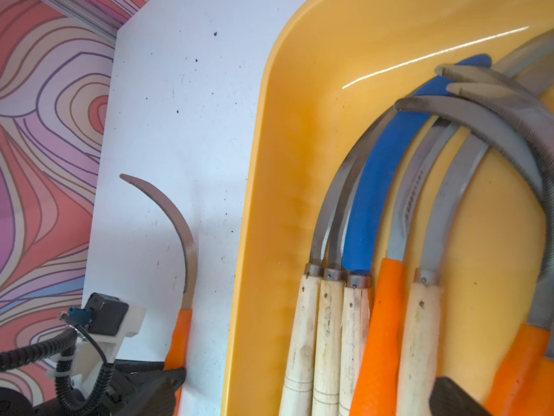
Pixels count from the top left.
lateral correction for the blue blade: right
the shallow yellow plastic tray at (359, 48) L-R distance from jaws (mm; positive means right): 40
end effector to the blue blade axial (mm): 153
the shallow yellow plastic tray along-axis offset from the jaw tips (mm): 187
